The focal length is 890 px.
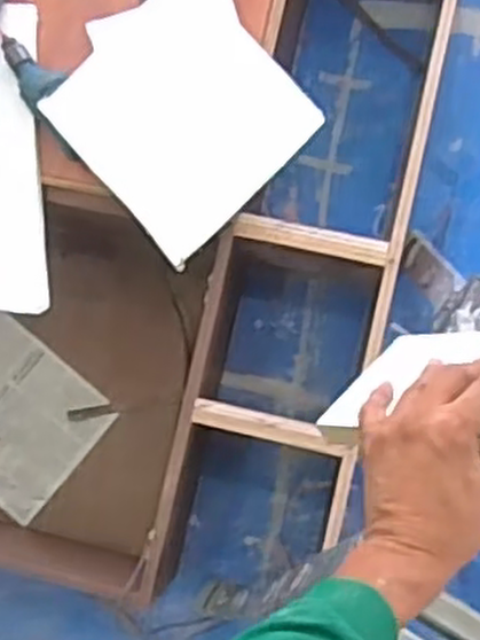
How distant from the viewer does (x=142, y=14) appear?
4.849ft

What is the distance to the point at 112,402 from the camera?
1804mm

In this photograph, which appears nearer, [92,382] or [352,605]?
[352,605]

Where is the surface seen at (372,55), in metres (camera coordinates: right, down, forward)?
(0.267, -0.532, 1.831)

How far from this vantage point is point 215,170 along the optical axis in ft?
4.843

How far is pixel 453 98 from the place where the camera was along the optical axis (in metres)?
1.812

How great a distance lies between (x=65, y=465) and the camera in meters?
1.772

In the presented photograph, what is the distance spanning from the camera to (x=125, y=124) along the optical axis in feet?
4.838

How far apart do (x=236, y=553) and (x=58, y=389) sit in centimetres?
49.4

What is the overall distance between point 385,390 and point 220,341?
3.831ft

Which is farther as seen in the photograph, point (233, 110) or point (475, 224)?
point (475, 224)

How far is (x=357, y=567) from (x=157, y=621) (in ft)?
4.408

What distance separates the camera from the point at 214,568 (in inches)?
70.72

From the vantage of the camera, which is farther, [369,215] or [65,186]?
[369,215]

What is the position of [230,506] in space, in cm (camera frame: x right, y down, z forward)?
(-1.9, 38.1, 180.0)

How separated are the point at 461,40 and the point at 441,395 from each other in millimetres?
1399

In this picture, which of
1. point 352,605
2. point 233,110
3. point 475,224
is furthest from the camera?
point 475,224

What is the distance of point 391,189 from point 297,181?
0.620 feet

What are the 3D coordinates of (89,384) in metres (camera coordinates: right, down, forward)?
(-0.308, 0.134, 1.804)

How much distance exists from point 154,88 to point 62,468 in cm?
76.8

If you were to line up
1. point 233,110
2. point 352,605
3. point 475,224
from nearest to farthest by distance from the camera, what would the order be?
1. point 352,605
2. point 233,110
3. point 475,224

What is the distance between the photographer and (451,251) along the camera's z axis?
1738mm

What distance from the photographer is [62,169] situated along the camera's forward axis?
1.500 metres
